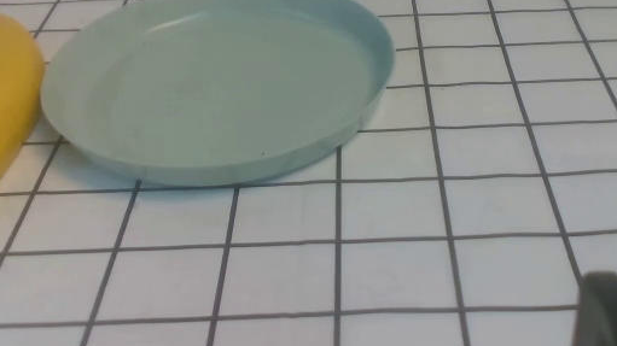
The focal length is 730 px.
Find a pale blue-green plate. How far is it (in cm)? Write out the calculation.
Location: (225, 81)
Opposite edges: (41, 93), (389, 75)
Size in the image = sqrt((389 - 41)^2 + (93 - 75)^2) = 348 px
Actual size: about 19.1 cm
Distance from the camera = focal length * actual size / size in the image = 730 * 19.1 / 348 = 40.1 cm
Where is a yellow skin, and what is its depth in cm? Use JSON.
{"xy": [7, 62], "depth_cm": 39.9}
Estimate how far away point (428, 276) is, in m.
0.312
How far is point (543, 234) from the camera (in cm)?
32.9
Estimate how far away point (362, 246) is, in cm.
32.8
